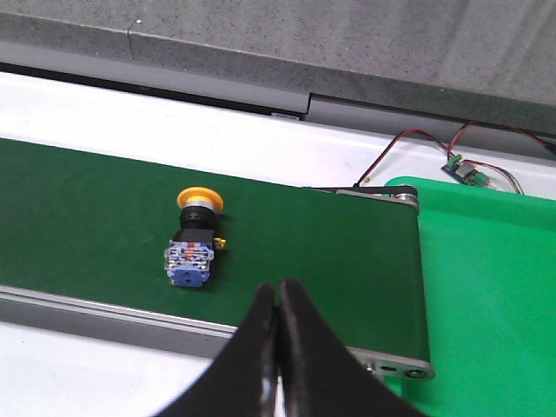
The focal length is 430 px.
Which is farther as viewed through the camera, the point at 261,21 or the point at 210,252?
the point at 261,21

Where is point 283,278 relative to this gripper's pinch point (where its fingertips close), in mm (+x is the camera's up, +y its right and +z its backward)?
(-32, 4, -227)

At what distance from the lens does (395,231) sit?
0.383m

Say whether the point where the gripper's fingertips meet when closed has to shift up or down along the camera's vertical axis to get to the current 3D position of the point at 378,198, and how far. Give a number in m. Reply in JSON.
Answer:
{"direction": "up", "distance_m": 0.032}

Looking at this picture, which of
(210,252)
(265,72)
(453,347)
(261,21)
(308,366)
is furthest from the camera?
(261,21)

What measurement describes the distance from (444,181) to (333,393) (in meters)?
0.508

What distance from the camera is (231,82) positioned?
1.852 feet

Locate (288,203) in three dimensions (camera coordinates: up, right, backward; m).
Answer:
(-0.005, 0.013, -0.394)

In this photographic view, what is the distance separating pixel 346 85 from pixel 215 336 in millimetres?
336

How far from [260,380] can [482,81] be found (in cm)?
53.7

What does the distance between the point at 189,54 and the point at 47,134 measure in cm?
19.5

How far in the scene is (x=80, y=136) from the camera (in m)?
0.518

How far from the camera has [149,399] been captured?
0.340 meters

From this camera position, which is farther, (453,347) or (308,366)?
(453,347)

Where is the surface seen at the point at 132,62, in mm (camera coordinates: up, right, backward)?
(172, -180, -543)

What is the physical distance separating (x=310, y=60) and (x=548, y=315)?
36.6 cm

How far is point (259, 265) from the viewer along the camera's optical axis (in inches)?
13.76

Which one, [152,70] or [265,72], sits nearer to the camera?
[265,72]

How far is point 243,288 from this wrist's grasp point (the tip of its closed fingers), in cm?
22.3

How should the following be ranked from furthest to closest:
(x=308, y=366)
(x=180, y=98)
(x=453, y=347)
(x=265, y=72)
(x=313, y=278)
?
(x=180, y=98) → (x=265, y=72) → (x=453, y=347) → (x=313, y=278) → (x=308, y=366)

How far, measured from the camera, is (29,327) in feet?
1.198

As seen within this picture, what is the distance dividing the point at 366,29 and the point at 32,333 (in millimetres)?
514

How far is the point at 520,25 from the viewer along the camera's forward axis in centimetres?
62.4

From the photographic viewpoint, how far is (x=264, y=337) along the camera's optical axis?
84 millimetres

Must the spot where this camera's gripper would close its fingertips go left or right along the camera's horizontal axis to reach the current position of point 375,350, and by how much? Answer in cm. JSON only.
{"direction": "right", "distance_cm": 7.0}

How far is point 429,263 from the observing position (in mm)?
443

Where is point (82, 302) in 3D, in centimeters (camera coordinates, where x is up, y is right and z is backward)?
(-7.7, -14.1, -31.7)
